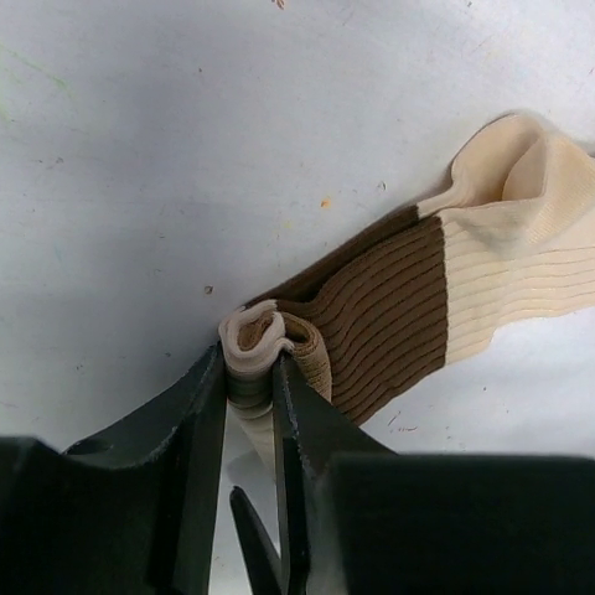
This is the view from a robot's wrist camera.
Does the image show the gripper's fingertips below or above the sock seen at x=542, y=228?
below
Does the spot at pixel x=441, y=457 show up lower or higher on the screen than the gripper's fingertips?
lower
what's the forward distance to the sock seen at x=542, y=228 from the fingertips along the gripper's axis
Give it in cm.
around 5.4 cm
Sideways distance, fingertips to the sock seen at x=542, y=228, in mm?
106 mm to the right
